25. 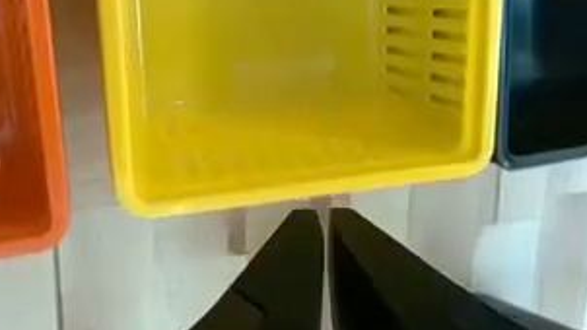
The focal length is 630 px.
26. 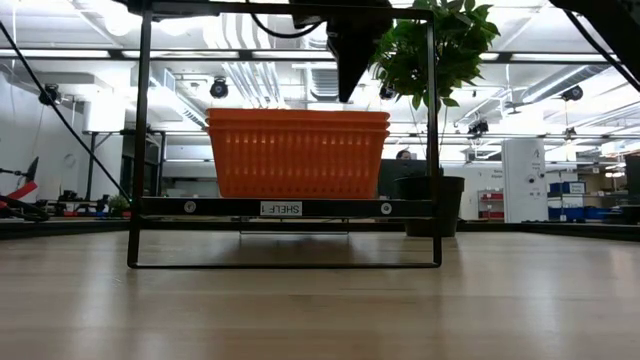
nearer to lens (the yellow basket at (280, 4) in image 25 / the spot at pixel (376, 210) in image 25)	The yellow basket at (280, 4) in image 25
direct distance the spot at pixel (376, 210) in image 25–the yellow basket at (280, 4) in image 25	0.13m
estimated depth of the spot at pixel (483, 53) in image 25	0.20m
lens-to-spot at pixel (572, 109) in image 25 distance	0.26m
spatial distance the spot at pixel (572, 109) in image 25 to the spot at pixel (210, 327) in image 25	0.23m
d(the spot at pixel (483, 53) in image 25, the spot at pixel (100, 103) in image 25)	0.13m
